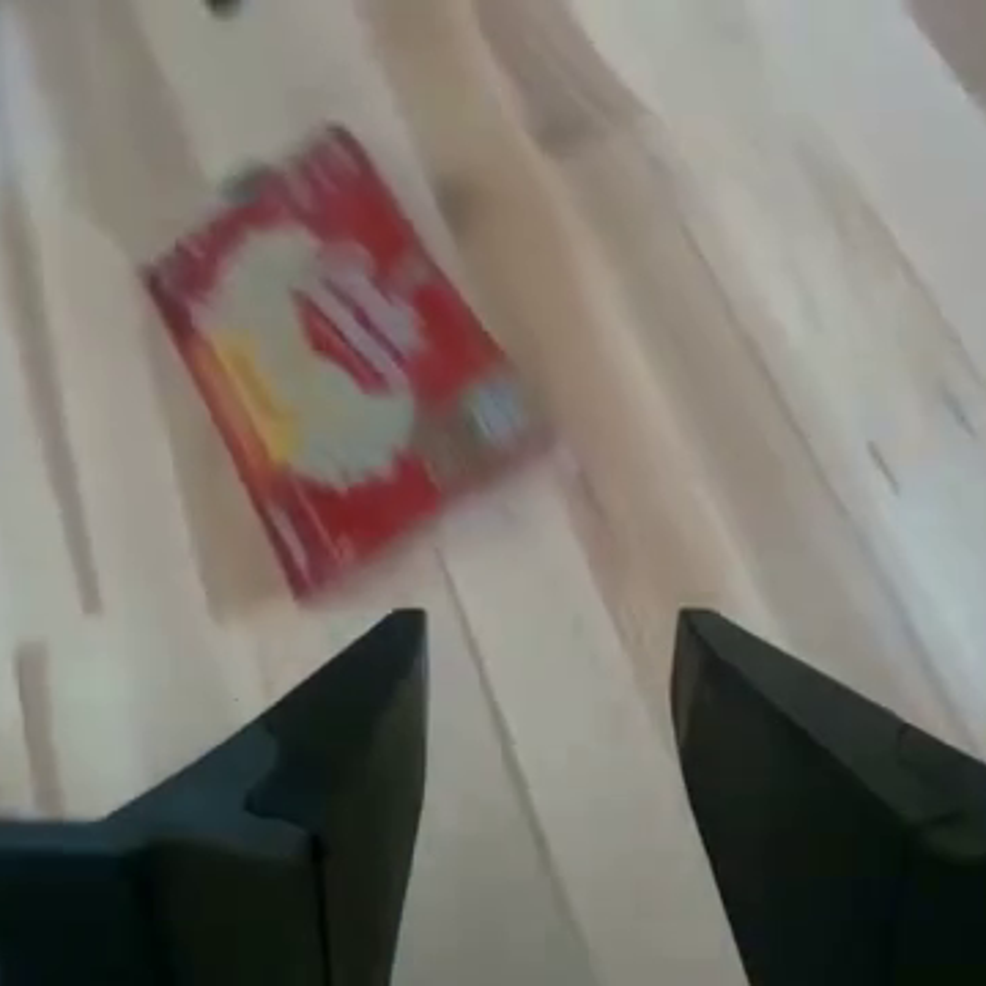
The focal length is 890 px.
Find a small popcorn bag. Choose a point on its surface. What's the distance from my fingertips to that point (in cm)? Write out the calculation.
Where the fingertips would meet: at (546, 648), depth ≈ 10.9 cm
Small popcorn bag: at (362, 393), depth ≈ 31.2 cm
Forward = object depth - fingertip depth = 31.2 - 10.9 = 20.3 cm
Right of the fingertips ≈ -4.4 cm
Down from the fingertips ≈ -5.5 cm
Total distance = √(forward² + right² + down²) = √(20.3² + (-4.4)² + (-5.5)²) = 21.5 cm
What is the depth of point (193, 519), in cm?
32.4
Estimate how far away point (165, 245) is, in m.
0.370
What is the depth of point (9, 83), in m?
0.434
